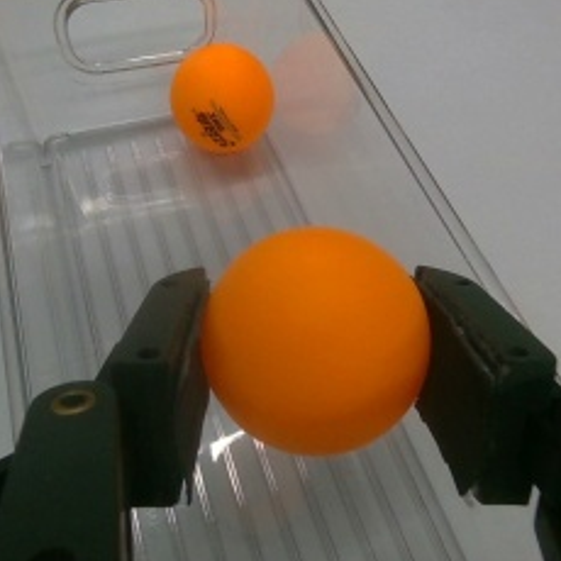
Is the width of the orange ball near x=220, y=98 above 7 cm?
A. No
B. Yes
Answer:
A
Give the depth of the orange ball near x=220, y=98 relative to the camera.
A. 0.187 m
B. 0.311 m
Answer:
A
